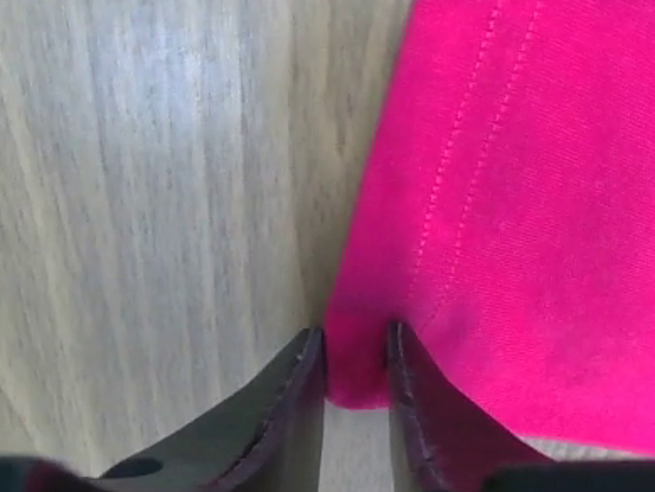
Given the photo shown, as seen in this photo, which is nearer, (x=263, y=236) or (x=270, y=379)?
(x=270, y=379)

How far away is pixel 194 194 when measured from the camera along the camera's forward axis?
5.46 inches

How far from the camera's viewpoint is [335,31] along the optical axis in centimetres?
12.4

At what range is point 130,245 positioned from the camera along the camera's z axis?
14.4 cm

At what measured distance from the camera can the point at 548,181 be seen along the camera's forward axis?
0.134 metres

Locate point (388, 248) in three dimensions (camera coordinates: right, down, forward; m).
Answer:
(0.013, 0.001, 0.140)

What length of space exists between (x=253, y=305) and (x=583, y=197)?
75 millimetres

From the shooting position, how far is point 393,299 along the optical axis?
0.144 m

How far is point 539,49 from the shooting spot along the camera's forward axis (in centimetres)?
12.3

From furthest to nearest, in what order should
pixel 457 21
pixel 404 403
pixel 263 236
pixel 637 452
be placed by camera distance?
pixel 637 452 → pixel 263 236 → pixel 457 21 → pixel 404 403

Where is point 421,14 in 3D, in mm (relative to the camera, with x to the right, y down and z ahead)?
(17, -42, 121)

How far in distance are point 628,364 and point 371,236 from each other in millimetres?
71

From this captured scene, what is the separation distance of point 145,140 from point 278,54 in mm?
32

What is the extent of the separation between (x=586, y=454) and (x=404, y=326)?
0.067 m

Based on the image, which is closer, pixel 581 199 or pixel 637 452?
pixel 581 199

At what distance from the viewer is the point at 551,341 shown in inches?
5.92

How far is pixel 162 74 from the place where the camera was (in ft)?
0.422

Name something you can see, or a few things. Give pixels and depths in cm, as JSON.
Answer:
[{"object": "t-shirt", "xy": [645, 147], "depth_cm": 13.0}]
